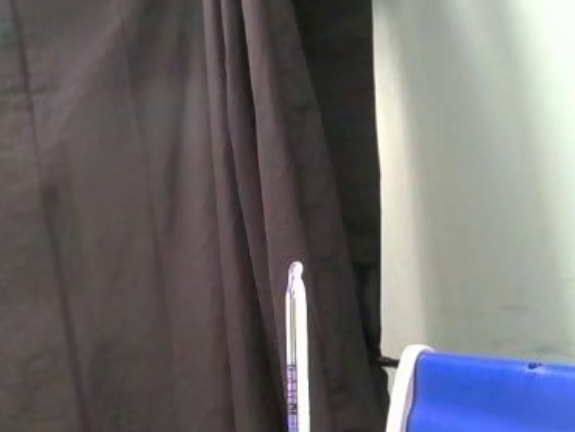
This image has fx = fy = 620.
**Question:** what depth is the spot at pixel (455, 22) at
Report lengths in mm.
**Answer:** 1078 millimetres

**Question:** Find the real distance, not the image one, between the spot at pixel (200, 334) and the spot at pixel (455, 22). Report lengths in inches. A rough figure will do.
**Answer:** 27 inches

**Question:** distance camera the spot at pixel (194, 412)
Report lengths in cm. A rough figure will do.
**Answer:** 107 centimetres

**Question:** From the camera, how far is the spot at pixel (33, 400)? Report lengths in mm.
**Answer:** 1093 millimetres

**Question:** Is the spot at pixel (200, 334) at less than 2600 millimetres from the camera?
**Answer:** yes

